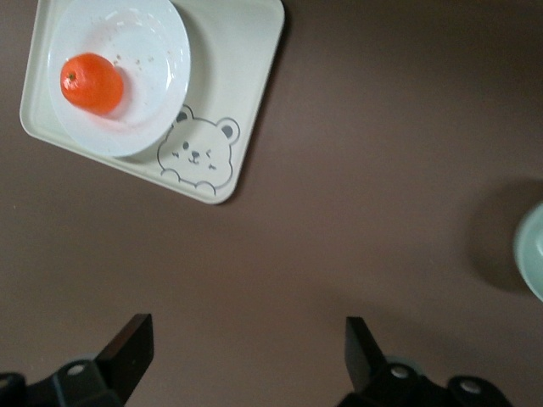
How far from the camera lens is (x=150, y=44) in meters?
0.44

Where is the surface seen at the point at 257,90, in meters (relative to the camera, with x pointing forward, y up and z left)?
(0.409, 0.143, 0.020)

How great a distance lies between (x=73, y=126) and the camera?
1.578 ft

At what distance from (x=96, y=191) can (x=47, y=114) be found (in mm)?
144

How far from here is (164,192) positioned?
45.6cm

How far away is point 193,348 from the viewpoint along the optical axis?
0.46 metres

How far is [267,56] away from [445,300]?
0.35 metres

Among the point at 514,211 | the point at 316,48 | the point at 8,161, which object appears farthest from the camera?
the point at 8,161

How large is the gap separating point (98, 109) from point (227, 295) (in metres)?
0.30

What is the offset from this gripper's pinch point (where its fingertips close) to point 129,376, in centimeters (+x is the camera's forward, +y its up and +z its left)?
(-3.8, -0.7, 4.5)

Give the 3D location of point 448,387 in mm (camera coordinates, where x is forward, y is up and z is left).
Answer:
(100, -56, -54)

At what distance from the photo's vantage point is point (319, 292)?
404mm

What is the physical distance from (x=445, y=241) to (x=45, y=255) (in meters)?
0.58

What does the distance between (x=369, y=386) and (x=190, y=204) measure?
0.38 m

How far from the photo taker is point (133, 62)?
449mm

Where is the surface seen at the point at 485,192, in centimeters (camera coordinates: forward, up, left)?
(34.7, 1.4, -22.6)

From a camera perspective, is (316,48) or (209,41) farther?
(209,41)

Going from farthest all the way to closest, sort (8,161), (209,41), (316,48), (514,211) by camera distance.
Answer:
(8,161)
(209,41)
(316,48)
(514,211)

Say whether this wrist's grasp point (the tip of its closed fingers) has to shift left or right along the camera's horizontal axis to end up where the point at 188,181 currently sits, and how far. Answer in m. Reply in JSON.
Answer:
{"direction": "left", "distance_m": 0.103}

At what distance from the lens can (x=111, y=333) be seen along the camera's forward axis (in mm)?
493

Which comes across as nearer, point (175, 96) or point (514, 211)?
point (514, 211)

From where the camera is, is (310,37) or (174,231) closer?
(310,37)

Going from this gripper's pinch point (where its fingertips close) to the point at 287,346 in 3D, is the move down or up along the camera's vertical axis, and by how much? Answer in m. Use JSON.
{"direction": "down", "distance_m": 0.122}

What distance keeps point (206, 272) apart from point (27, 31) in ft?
1.54

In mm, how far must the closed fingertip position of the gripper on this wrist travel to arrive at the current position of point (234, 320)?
293

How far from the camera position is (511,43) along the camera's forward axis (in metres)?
0.33

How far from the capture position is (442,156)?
357 millimetres
